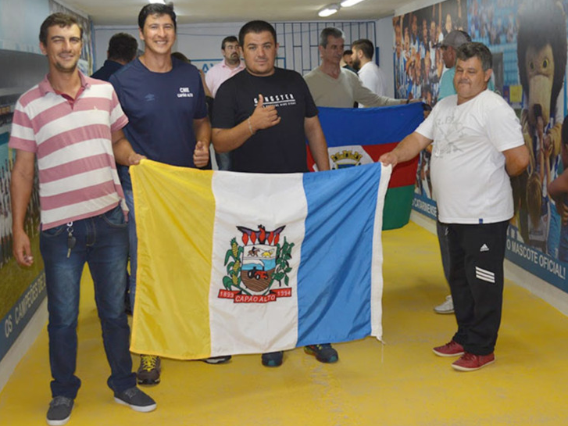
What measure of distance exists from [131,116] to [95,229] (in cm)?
68

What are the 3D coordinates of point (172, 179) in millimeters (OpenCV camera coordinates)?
(-553, -167, 4000)

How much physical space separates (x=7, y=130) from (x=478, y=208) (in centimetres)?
297

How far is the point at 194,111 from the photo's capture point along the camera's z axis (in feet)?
14.1

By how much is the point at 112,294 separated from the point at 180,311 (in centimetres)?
36

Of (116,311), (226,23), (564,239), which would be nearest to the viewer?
(116,311)

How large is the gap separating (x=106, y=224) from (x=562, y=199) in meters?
3.26

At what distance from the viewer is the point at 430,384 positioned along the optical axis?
14.2 ft

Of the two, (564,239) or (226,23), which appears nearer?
(564,239)

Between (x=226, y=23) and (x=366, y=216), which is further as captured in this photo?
(x=226, y=23)

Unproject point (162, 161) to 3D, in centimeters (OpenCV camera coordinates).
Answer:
(-63, -27, 421)

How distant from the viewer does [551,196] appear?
18.7ft

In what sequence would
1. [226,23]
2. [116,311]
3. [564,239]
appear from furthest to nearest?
[226,23] > [564,239] > [116,311]

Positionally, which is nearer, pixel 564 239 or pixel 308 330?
pixel 308 330

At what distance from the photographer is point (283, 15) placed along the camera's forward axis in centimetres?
1100

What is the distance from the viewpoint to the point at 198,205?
13.3ft

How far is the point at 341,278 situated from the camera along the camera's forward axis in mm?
4275

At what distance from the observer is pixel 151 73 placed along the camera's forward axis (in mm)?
4177

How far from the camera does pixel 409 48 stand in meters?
9.73

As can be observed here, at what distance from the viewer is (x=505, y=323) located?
17.6ft

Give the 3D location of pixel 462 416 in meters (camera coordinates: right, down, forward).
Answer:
(0.86, 0.98, 3.88)

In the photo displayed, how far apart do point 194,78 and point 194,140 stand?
1.08 feet

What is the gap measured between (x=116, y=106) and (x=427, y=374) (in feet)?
7.24
